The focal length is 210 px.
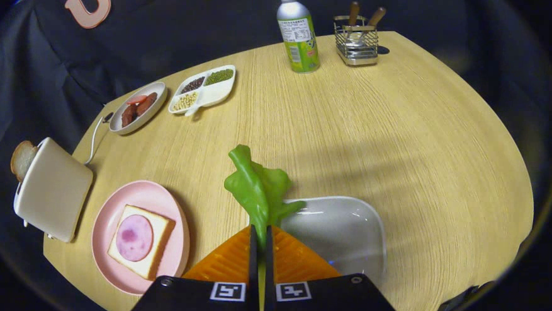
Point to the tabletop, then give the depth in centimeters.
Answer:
[389,136], 24.4 centimeters

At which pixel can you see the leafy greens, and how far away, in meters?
(258, 187), 0.158 meters

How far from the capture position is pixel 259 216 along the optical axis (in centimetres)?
14.8

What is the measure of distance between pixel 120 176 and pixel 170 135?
0.491 ft

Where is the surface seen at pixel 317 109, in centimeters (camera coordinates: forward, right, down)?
(30.5, 6.4, -8.0)

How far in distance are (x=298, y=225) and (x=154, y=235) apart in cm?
17.7

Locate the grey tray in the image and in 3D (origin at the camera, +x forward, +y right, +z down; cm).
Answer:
(351, 231), at (17.8, 7.3, 8.4)

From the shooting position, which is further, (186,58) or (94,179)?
(186,58)

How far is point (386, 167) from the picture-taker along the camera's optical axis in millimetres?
220

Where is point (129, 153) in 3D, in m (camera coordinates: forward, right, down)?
(0.369, -0.315, 0.000)

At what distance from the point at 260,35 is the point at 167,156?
1.635 ft

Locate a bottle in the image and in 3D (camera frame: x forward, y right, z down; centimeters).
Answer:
(298,32), at (28.3, 4.0, -23.0)

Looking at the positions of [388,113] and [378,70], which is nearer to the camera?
[388,113]

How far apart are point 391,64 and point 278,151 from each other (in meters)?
0.304

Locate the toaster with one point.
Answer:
(55, 196)

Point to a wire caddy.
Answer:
(356,41)

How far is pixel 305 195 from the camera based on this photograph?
0.226 meters

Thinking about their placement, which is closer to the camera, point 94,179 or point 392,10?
point 94,179

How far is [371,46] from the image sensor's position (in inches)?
11.70

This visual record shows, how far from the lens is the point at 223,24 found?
1.645 feet

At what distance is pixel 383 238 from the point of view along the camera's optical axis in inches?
6.22

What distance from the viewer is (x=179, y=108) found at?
38.8 centimetres

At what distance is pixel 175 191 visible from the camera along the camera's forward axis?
0.902 ft
